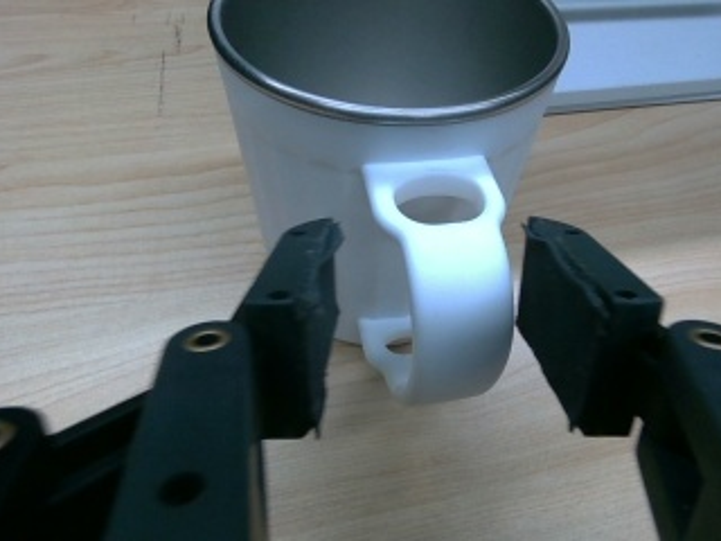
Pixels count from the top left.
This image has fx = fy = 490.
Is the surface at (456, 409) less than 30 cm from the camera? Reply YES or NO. YES
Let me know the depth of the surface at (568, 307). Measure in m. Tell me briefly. The distance between the lens and the surface at (568, 307) is 0.084 m.
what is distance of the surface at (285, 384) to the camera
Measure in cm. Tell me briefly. In this image, the depth of the surface at (285, 384) is roughly 8.1 cm.
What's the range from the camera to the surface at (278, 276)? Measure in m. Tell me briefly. From the viewpoint of this photo, the surface at (278, 276) is 0.086 m away.
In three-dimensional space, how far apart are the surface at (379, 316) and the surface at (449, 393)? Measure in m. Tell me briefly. The distance of the surface at (379, 316) from the surface at (449, 393) is about 0.056 m.
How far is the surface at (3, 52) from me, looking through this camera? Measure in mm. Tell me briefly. The z-distance from the camera to the surface at (3, 52) is 287 mm.
